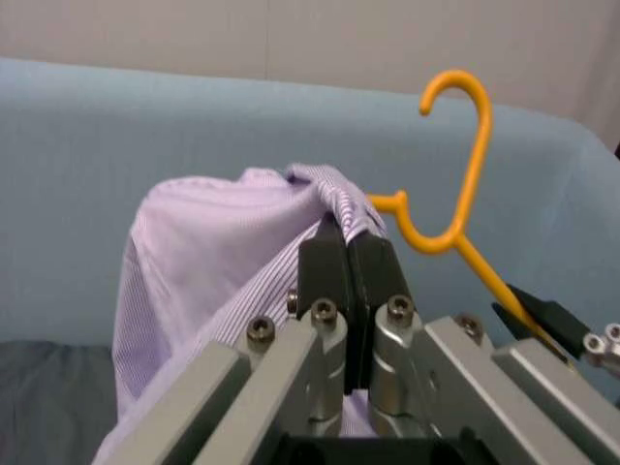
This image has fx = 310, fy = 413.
Judge whether the spot at [65, 229] lies more than 30 cm away from the camera.
Answer:
yes
How far into the scene is the spot at [502, 81], counting from the camera? Give it in cm.
Answer:
approximately 62.4 cm
What distance is the spot at [543, 314] from the camera at? Give it in cm.
Answer:
approximately 24.2 cm
Give the depth of the spot at [427, 294] relative to the camera. Give it in cm.
Answer:
approximately 65.2 cm
camera to the spot at [158, 124] distance pls
Give it in cm.
Answer:
approximately 49.2 cm
How much distance separates the camera from the spot at [582, 170]? Give it in cm.
Answer:
approximately 55.8 cm
